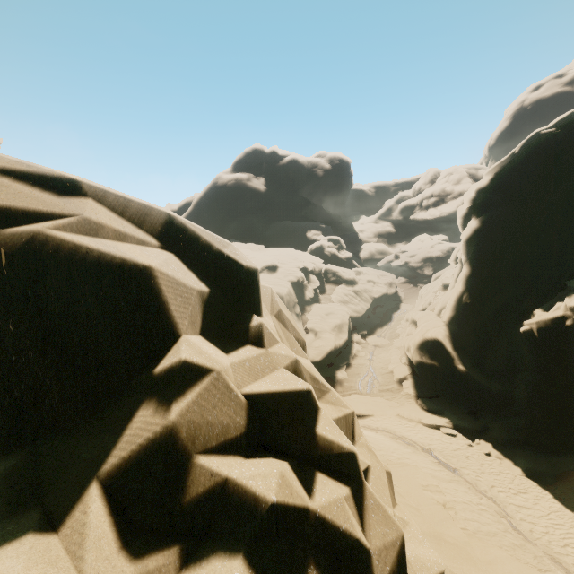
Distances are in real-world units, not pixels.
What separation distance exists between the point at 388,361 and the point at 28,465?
106 ft

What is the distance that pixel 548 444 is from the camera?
16.5m

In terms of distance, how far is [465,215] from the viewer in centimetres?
2491

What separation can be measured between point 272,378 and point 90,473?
1263 mm

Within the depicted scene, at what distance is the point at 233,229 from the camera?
63469 mm

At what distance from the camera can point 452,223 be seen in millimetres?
74188

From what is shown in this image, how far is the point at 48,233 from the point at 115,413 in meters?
1.11

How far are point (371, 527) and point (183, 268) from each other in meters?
2.39

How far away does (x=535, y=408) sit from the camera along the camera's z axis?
16859 mm

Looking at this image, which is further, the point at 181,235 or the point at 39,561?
the point at 181,235

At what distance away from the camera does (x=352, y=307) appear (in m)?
39.6

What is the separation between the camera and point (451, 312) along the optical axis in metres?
23.4

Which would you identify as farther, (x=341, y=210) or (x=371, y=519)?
(x=341, y=210)

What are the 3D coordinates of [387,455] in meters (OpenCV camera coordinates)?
(5.68, 9.56, 16.31)

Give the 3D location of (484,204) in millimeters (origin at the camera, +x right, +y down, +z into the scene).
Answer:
(15472, -6490, 22453)

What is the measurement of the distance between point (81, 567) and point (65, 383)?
854 millimetres

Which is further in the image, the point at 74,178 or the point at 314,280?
the point at 314,280

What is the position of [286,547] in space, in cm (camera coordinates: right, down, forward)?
(0, 151, 166)

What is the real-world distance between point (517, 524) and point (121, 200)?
1908cm

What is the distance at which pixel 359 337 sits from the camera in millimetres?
35969

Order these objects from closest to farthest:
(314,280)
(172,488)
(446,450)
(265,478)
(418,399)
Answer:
(172,488) < (265,478) < (446,450) < (418,399) < (314,280)

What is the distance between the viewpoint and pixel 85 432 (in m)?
1.55

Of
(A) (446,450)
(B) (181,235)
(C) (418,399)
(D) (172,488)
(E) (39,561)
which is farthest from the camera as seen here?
(C) (418,399)
